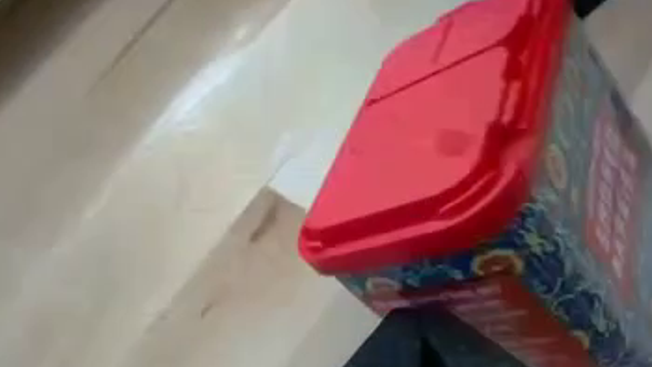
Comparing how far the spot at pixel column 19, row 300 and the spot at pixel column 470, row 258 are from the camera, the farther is the spot at pixel column 19, row 300.
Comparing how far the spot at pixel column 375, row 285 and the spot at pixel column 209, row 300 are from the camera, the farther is the spot at pixel column 209, row 300.
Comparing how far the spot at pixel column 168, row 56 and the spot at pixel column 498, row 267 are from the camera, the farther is the spot at pixel column 168, row 56.
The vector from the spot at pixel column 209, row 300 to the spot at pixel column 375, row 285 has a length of 0.103m.
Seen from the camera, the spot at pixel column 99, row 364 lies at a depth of 0.189m.
